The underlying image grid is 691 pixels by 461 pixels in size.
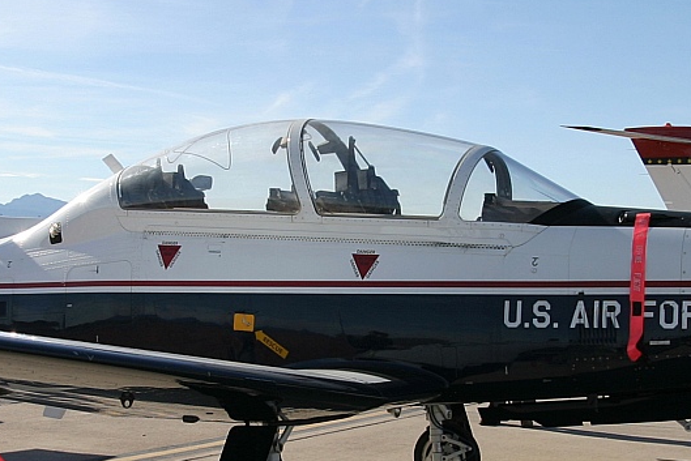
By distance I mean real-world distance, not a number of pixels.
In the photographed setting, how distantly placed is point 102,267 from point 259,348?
4.06ft

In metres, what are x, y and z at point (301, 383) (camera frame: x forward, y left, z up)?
(5.50, 0.23, -0.78)

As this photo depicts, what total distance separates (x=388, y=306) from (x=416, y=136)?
3.55 ft

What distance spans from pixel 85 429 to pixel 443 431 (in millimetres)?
4418

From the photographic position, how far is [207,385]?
5.50 meters

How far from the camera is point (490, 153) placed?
6.46 m

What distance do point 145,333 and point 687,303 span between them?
3.20m

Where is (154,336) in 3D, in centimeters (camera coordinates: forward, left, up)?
(668, 118, -66)

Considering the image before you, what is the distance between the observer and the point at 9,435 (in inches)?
413

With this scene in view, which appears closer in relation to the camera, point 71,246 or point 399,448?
point 71,246

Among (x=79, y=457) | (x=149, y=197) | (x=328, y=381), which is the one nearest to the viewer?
(x=328, y=381)

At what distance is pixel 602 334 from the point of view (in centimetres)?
588

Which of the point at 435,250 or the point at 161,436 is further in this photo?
the point at 161,436

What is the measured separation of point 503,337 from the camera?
19.8 ft

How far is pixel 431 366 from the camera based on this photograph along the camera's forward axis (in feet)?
20.1

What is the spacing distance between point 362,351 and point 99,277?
1842 mm

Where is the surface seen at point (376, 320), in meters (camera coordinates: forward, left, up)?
(6.25, -0.18, -0.52)

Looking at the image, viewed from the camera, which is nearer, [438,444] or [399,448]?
[438,444]

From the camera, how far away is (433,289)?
6.17 meters

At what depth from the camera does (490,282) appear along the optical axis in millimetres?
6095

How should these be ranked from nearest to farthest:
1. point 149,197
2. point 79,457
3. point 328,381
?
1. point 328,381
2. point 149,197
3. point 79,457

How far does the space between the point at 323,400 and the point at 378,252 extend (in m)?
1.05

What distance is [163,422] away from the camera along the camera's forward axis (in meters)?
11.5
